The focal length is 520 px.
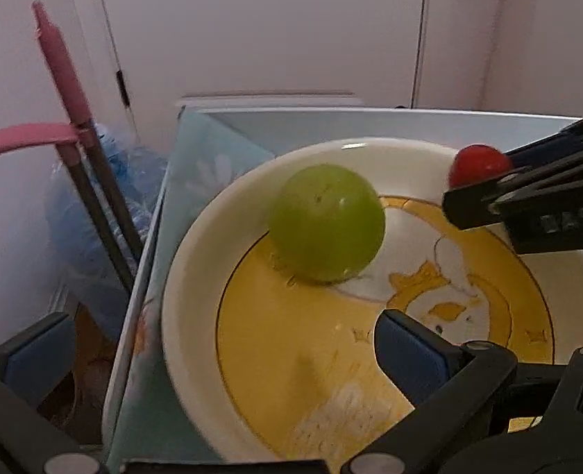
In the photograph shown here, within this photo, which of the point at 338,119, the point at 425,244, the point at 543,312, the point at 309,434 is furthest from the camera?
the point at 338,119

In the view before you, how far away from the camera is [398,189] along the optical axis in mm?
282

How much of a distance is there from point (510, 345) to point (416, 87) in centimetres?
114.1

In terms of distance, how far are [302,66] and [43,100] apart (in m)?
0.621

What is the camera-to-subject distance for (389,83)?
4.122ft

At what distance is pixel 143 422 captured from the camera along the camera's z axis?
18.6cm

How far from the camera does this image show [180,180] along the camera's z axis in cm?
25.0

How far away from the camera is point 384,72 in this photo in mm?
1233

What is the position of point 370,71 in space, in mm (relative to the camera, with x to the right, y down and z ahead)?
(204, -405, 1232)

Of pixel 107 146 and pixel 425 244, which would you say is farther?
pixel 107 146

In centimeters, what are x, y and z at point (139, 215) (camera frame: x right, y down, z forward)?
(-23.8, -3.3, 78.9)

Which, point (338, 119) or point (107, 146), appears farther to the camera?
point (107, 146)

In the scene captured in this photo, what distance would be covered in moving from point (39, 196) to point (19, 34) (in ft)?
1.097

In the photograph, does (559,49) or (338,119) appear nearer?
(338,119)

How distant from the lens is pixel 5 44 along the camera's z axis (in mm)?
796

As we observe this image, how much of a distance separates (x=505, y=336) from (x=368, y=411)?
77 mm

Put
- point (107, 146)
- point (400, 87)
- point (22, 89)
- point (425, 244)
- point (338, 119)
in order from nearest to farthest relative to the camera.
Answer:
point (425, 244) → point (338, 119) → point (107, 146) → point (22, 89) → point (400, 87)

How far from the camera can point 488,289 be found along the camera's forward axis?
0.247m

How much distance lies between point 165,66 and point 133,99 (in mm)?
145

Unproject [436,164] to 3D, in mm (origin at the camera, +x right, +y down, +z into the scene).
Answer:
(80, -38, 273)

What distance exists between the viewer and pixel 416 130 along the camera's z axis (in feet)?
0.966

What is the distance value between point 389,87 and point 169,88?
0.568m

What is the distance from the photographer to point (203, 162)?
267mm
